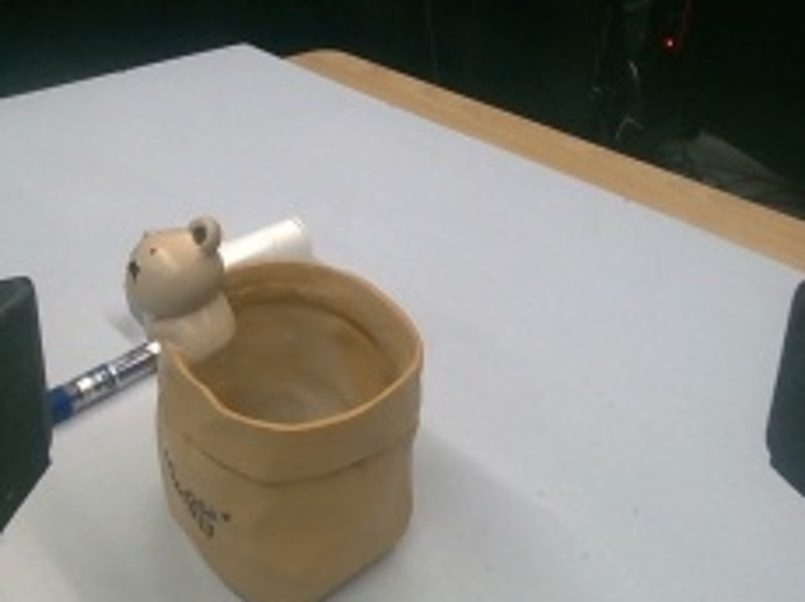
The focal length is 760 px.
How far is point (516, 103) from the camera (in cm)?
156.7
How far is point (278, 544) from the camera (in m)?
0.202
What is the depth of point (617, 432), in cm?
28.7
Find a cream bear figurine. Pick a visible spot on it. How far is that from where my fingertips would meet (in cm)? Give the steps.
Where the fingertips would meet: pixel (383, 299), depth ≈ 11.2 cm
Cream bear figurine: pixel (176, 267), depth ≈ 20.0 cm
Ahead = object depth − fingertip depth = 20.0 − 11.2 = 8.8 cm
Right of the fingertips ≈ -4.7 cm
Down from the fingertips ≈ -0.3 cm
Distance = √(ahead² + right² + down²) = √(8.8² + (-4.7)² + (-0.3)²) = 10.0 cm
